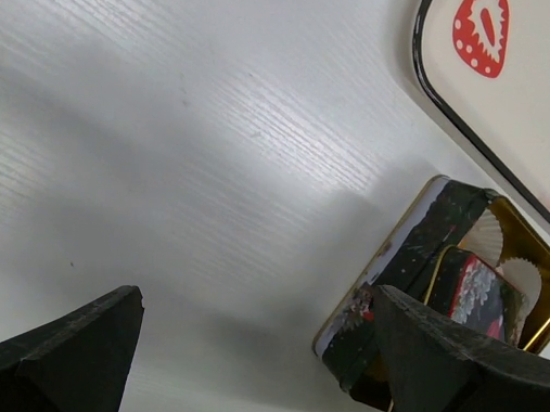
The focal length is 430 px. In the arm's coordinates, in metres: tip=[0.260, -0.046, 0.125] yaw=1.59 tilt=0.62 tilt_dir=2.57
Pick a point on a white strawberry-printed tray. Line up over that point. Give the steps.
White strawberry-printed tray: pixel (516, 56)
Going straight down, the gripper lands at: (189, 206)
Error right in the picture ≈ 0.235 m
Error up in the picture ≈ 0.084 m
Picture right, in the arm's axes = (cos(yaw), sin(yaw)) = (cos(1.59), sin(1.59)) = (-0.019, 1.000)
Picture up, in the arm's axes = (-sin(yaw), cos(yaw)) = (-1.000, -0.019)
Move = error right × picture right + error up × picture up = 0.235 × (-0.019, 1.000) + 0.084 × (-1.000, -0.019) = (-0.088, 0.233) m
New position = tip + move = (0.260, -0.046) + (-0.088, 0.233) = (0.172, 0.187) m
Distance to move = √((-0.088)² + 0.233²) = 0.249 m
Lined up to begin with (within 0.02 m)? 0.249 ≥ 0.02, so no
